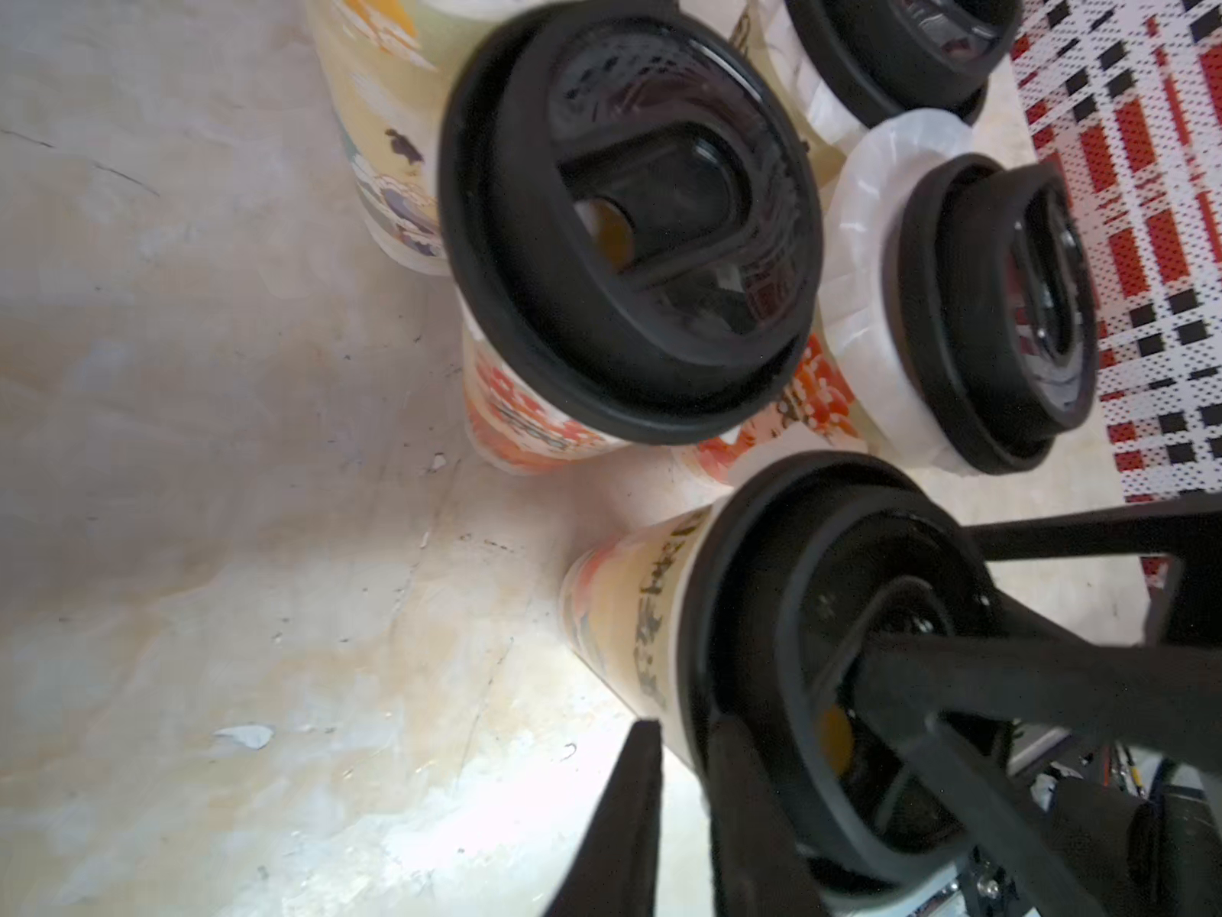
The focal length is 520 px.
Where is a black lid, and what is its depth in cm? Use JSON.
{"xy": [619, 131], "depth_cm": 9.5}
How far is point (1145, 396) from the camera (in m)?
0.559
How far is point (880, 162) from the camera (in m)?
0.150
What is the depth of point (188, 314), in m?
0.208
